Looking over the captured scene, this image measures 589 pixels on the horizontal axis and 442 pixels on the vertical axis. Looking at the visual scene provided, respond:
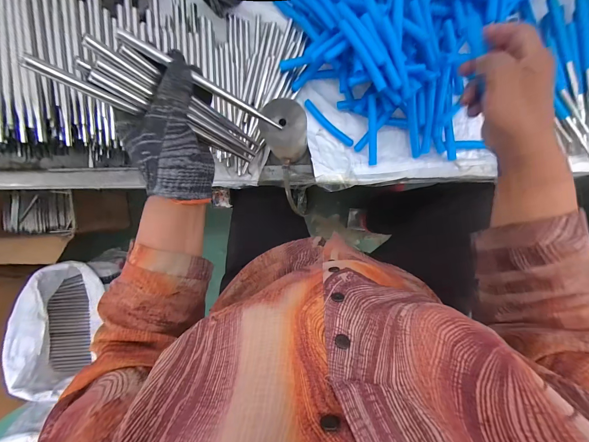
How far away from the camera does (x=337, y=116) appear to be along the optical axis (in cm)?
43.0

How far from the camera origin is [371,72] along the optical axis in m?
0.351

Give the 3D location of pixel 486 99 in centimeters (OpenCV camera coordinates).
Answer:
(19.5, -12.4, 26.2)

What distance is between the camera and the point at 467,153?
421 mm

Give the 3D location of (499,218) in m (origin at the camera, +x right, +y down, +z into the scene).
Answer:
(0.233, -0.003, 0.292)

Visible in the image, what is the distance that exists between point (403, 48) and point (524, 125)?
0.679ft

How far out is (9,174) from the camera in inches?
20.56

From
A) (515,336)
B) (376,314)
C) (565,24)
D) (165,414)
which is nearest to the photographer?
(165,414)

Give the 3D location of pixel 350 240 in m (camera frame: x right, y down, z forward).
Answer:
(0.213, 0.074, 0.974)

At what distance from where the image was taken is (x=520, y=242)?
0.886 ft

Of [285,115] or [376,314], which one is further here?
[285,115]

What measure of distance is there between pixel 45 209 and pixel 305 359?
142.4 centimetres

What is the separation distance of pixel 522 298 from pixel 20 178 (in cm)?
86.8

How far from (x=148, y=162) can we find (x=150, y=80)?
0.074 meters

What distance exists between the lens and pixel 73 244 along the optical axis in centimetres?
85.9

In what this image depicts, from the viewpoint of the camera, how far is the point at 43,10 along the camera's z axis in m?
0.337

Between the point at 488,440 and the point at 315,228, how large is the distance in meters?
0.862

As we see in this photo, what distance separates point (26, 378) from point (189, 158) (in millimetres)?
930

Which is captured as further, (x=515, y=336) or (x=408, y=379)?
(x=515, y=336)

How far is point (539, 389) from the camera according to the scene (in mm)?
159

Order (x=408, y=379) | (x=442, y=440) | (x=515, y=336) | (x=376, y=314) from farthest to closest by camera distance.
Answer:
(x=515, y=336) > (x=376, y=314) > (x=408, y=379) > (x=442, y=440)

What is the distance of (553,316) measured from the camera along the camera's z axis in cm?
25.2

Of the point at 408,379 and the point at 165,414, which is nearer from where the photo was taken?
the point at 165,414
